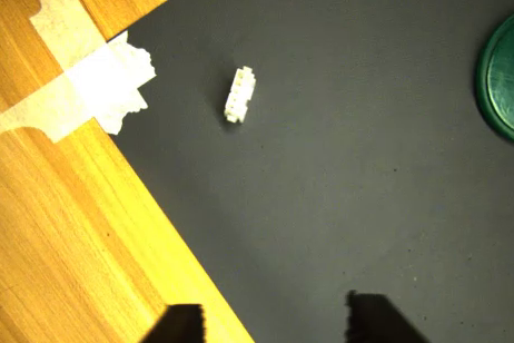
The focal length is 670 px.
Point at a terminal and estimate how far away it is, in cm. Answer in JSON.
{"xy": [239, 94], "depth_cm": 35.6}
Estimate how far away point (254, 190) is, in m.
0.383
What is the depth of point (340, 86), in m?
0.384
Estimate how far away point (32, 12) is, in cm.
36.3
